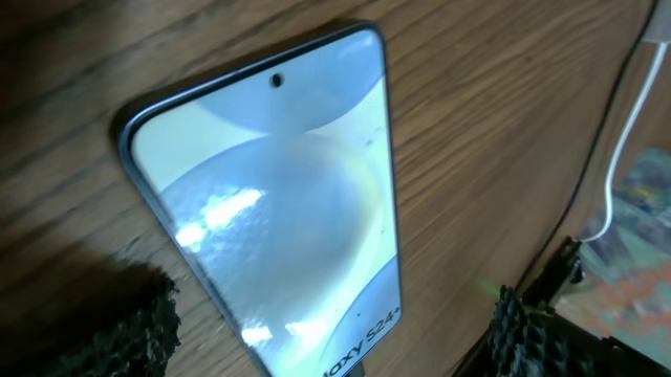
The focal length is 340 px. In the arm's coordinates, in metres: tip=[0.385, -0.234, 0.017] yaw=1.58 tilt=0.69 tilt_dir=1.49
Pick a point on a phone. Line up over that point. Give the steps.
Phone: at (257, 160)
Spot straight below the gripper: (279, 256)
Gap right in the image: about -0.004 m
Gap up in the image: about 0.037 m
Image right, in the arm's axes = (cos(yaw), sin(yaw)) = (cos(1.58), sin(1.58)) = (-0.009, 1.000)
Image up, in the arm's axes = (-sin(yaw), cos(yaw)) = (-1.000, -0.009)
Move = gap right * image right + gap up * image up = -0.004 * (-0.009, 1.000) + 0.037 * (-1.000, -0.009) = (-0.037, -0.004) m
New position = tip + move = (0.385, -0.234) + (-0.037, -0.004) = (0.348, -0.238) m
Length of the move = sqrt((-0.037)^2 + (-0.004)^2) = 0.037 m
Lined up to begin with (within 0.02 m)? 0.037 >= 0.02, so no
